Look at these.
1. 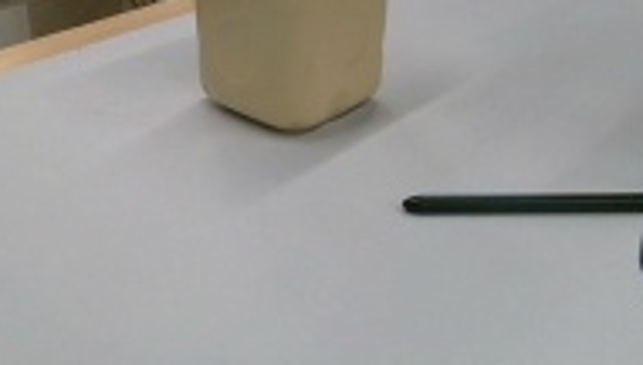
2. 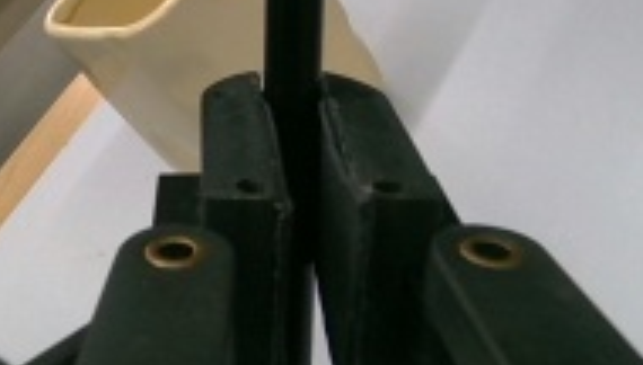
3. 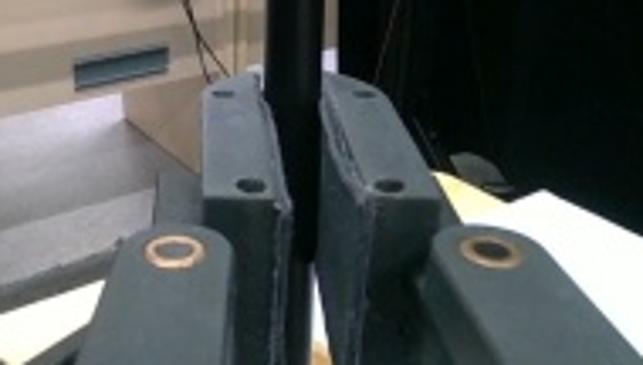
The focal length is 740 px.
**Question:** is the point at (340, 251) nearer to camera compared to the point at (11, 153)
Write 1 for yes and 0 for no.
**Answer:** 1

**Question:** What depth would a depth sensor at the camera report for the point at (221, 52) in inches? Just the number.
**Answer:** 63.1

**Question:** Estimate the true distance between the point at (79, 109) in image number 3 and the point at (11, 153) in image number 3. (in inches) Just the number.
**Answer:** 13.3

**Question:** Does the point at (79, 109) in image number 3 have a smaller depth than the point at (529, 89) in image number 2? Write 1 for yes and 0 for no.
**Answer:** 0

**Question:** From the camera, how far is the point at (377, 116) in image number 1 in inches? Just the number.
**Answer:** 15.8

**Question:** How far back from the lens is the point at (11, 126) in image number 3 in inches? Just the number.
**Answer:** 82.4

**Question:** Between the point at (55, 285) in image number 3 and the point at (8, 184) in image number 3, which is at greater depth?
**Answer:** point at (8, 184) in image number 3

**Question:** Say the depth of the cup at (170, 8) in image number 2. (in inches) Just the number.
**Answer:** 8.9

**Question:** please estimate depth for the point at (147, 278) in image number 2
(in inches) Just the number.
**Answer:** 2.6

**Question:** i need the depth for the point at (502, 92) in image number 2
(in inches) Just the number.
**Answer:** 11.4

